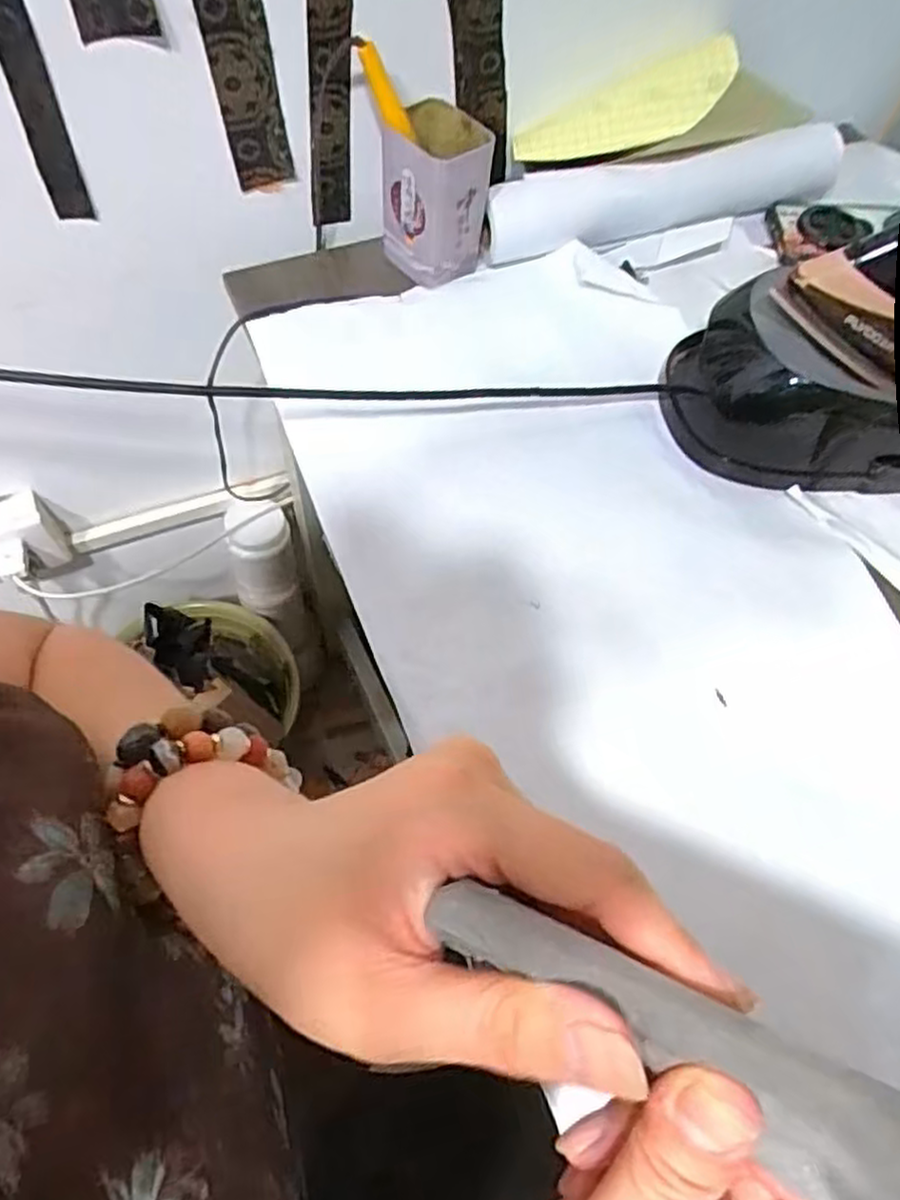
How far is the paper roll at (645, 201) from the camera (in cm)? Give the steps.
Endpoints: (489, 226), (841, 160)
Real size ≈ 31.8 cm
Size in pixels = √((841 − 489)² + (226 − 160)²) = 358 px
Focal length ≈ 730 px
Distance = focal length × real size / size in pixels = 730 × 31.8 / 358 = 64.8 cm
